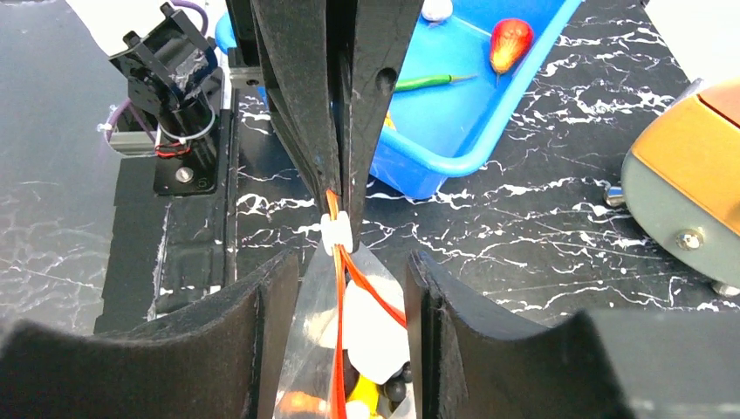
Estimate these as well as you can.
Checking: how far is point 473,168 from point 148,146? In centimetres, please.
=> 38.1
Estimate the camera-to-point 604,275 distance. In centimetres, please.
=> 43.7
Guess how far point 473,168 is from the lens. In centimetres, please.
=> 33.7
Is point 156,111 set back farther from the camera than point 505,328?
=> yep
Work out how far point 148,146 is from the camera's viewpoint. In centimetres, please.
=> 45.4
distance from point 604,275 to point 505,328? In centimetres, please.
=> 44.8
